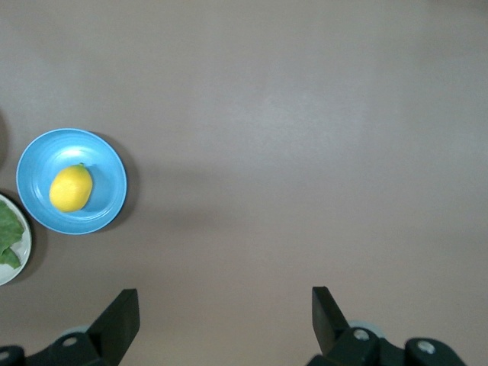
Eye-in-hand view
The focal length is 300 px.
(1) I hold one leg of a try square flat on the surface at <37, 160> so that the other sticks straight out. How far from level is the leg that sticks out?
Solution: About 69°
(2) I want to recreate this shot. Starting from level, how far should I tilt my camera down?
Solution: About 83°
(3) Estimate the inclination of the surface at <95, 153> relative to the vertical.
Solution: About 85°
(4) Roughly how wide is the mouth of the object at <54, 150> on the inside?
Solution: About 0.186 metres
